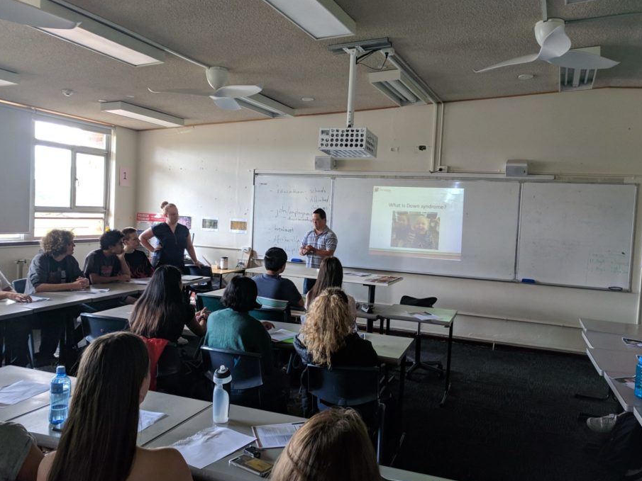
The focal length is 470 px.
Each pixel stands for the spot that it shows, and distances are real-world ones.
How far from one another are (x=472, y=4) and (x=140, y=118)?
195 inches

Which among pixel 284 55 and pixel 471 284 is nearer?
pixel 284 55

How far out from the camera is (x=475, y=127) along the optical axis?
18.8 feet

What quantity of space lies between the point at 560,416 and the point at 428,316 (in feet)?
4.24

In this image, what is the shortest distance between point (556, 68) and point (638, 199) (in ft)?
5.99

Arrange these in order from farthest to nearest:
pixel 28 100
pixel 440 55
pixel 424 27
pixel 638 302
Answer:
pixel 28 100 > pixel 638 302 > pixel 440 55 > pixel 424 27

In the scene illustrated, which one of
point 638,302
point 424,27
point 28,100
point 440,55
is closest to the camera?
point 424,27

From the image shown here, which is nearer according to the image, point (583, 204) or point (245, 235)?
point (583, 204)

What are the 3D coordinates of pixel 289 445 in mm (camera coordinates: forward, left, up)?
(962, 64, -419)

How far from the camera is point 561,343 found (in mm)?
5451

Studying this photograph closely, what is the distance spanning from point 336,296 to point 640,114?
4509 mm

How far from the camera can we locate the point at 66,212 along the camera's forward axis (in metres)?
7.17

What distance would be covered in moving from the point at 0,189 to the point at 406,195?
17.4ft

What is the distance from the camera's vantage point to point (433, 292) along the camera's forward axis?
6007 mm

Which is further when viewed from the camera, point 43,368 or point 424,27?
point 43,368

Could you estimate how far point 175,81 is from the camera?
16.7ft

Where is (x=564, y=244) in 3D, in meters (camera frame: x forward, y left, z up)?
(5.35, -2.80, -0.04)

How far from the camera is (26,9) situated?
105 inches

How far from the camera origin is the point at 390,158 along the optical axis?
6.16m

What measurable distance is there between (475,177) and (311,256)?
2.23m

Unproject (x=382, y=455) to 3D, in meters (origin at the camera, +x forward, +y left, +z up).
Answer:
(2.57, -0.34, -1.18)

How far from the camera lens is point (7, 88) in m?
5.58

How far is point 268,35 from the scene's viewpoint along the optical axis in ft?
12.3
